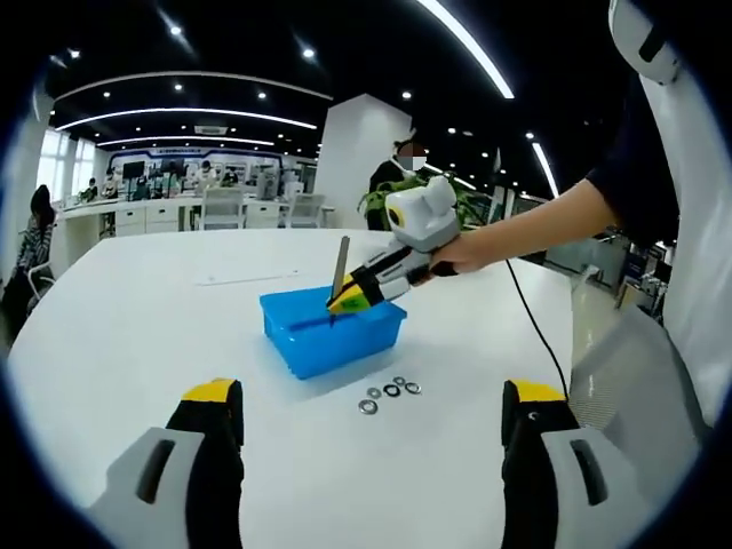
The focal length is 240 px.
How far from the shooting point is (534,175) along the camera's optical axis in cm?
407.5

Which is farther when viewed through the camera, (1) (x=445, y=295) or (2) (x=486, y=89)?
(2) (x=486, y=89)

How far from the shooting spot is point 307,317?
0.34m

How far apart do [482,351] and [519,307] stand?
328 mm

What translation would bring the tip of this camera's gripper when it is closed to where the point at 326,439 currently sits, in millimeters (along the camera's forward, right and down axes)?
(54, -42, 82)

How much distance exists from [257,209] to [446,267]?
2.59 m

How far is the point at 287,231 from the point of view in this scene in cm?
104.1

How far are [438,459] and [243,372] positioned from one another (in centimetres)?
21.5

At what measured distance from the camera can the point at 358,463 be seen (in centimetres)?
15.1

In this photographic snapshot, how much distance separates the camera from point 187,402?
0.213 feet

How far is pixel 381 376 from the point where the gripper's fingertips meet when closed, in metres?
0.16

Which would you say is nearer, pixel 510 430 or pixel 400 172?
pixel 510 430

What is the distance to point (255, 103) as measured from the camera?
340.3 cm

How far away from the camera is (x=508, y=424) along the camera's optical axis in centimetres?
7.5

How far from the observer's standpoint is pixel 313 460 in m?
0.15

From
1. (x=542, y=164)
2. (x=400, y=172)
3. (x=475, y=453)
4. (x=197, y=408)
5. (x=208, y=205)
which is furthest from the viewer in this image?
(x=542, y=164)

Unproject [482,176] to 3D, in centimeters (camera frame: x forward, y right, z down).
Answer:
(478.7, 253.5, -226.2)

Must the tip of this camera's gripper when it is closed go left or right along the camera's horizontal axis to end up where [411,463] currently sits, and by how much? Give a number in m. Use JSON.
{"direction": "right", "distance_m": 0.030}

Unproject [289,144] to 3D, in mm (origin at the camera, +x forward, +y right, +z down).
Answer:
(5040, -1982, -3193)

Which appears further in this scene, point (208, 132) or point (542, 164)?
point (208, 132)

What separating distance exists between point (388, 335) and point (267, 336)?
162 millimetres

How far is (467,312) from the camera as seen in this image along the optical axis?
0.48 m

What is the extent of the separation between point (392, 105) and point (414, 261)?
4.01 meters

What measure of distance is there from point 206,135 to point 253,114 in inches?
54.73

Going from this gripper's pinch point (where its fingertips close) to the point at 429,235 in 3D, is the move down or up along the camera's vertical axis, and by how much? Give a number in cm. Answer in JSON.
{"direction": "up", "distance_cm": 10.2}

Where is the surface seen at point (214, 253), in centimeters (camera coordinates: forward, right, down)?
(57.7, -44.2, -6.3)

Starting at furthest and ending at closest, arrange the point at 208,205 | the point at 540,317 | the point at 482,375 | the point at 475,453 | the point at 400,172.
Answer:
the point at 208,205 > the point at 400,172 > the point at 540,317 > the point at 482,375 > the point at 475,453
